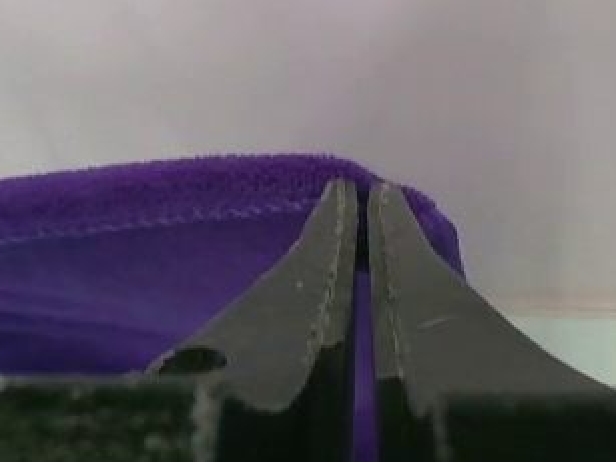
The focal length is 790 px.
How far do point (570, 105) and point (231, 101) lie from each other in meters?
0.205

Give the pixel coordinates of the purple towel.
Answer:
(35, 262)

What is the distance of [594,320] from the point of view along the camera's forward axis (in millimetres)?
569

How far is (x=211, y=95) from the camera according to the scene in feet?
1.548

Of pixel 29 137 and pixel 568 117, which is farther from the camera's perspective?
pixel 29 137

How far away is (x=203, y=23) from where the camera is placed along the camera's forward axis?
17.02 inches

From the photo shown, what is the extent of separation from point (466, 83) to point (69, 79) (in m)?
0.249

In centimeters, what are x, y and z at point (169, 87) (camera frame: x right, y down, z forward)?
(-8.5, -9.1, 47.3)

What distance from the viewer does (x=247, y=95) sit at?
46.6 centimetres

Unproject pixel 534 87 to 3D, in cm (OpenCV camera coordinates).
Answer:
(13.1, -8.3, 41.9)

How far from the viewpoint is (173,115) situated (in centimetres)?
49.0

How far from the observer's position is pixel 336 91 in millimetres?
450

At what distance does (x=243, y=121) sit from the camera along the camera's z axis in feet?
1.585

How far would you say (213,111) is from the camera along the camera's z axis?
482 millimetres

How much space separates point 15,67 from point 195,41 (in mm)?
128

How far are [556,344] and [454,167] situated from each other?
20.4 centimetres
